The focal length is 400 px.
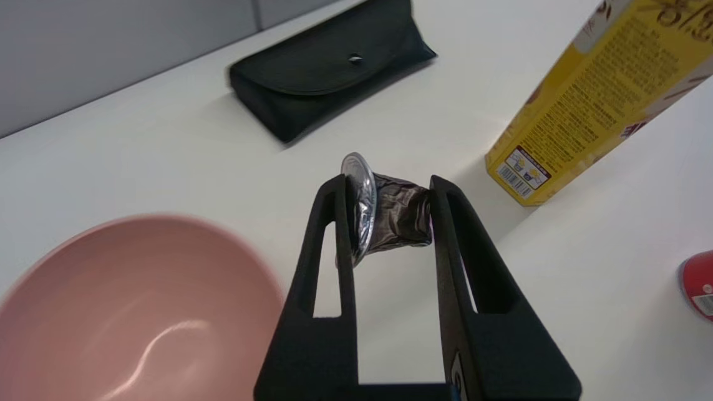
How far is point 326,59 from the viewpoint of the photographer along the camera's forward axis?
0.332m

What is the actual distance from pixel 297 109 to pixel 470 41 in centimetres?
18.7

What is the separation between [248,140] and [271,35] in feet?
0.374

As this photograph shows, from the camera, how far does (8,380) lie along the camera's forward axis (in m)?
0.195

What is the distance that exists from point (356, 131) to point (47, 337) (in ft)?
0.801

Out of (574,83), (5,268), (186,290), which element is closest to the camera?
(574,83)

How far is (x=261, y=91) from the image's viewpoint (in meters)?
0.316

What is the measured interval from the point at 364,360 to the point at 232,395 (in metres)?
0.085

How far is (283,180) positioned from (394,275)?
0.370ft

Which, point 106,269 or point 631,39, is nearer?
point 631,39

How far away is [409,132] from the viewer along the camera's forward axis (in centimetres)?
34.0

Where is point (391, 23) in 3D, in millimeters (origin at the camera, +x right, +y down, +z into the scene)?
(31, -156, 355)

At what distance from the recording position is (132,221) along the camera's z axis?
0.222 meters

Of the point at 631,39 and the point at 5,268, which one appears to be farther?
the point at 5,268

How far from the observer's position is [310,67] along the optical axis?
0.328 meters

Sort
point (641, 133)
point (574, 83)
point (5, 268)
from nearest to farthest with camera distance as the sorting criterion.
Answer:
point (574, 83), point (5, 268), point (641, 133)

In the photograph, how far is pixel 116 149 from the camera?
1.045 feet

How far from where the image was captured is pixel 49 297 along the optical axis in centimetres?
21.5

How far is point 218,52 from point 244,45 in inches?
0.97

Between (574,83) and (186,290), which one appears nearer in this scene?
(574,83)

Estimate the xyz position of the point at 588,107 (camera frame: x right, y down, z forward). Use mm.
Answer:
(130, -52, 223)

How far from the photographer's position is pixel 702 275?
0.282 m

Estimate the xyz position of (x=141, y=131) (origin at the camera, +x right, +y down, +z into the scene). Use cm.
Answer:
(-17.3, -5.6, 32.6)
